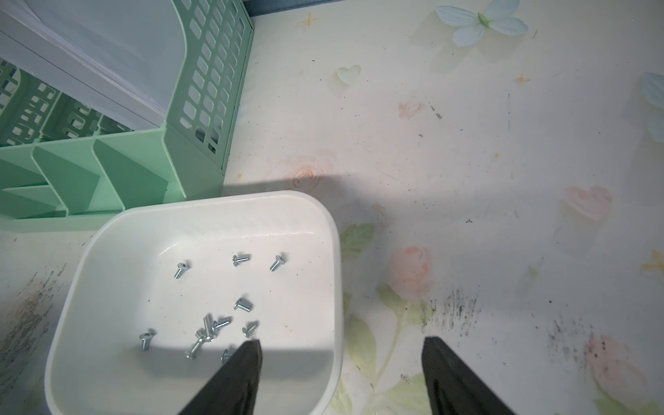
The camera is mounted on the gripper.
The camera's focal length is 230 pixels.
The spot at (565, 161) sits 23.7 centimeters from the camera.
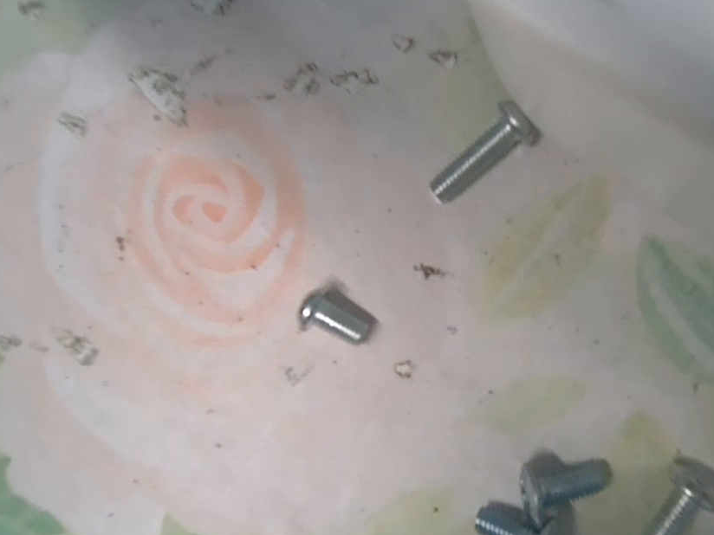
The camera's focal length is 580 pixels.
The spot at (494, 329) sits 11.9 centimeters from the camera.
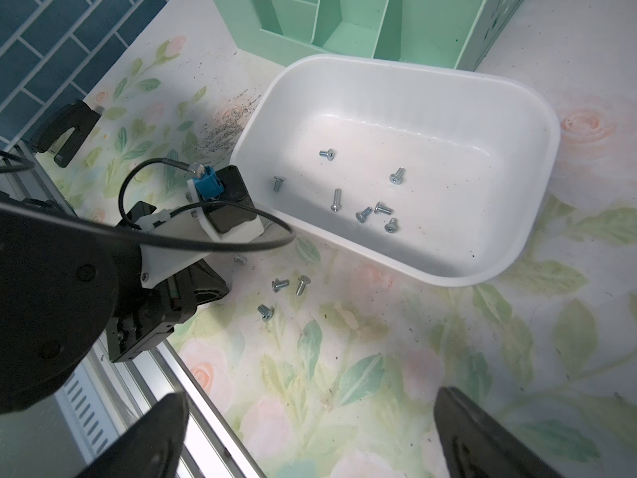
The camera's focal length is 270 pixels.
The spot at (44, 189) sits 42.4 centimeters from the camera.
